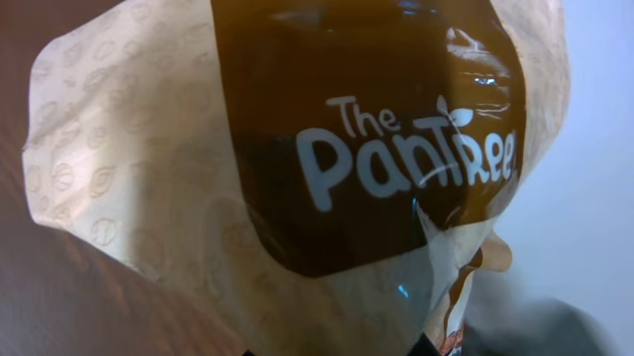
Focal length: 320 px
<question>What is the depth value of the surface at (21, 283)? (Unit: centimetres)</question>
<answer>The estimated depth of the surface at (21, 283) from the camera is 26.8 cm.</answer>
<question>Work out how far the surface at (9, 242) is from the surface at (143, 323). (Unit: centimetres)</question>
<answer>The vector from the surface at (9, 242) to the surface at (143, 323) has a length of 13.2 cm.</answer>
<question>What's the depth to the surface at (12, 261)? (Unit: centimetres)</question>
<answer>The surface at (12, 261) is at a depth of 26.8 cm.</answer>
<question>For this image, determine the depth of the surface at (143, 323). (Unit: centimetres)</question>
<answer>In camera coordinates, the surface at (143, 323) has a depth of 30.8 cm.</answer>
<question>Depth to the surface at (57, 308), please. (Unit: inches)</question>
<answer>From where the picture was taken, the surface at (57, 308) is about 10.9 in away.</answer>
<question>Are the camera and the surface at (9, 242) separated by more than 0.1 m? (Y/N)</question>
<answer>Y</answer>
